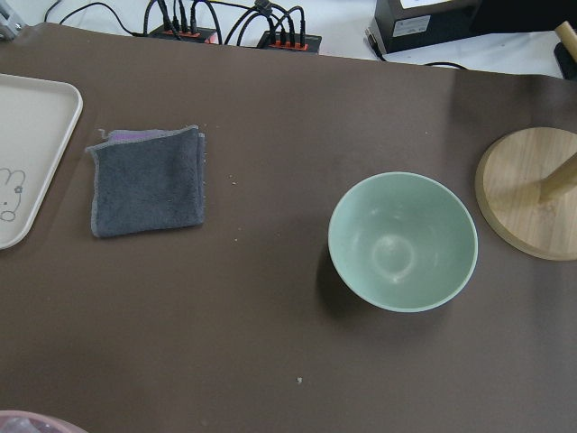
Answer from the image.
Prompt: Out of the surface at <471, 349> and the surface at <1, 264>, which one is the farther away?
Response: surface at <1, 264>

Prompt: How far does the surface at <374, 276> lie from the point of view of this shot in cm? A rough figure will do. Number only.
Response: 41

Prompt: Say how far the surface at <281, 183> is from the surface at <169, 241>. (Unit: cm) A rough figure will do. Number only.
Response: 14

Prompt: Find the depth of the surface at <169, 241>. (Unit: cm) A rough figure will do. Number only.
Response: 46

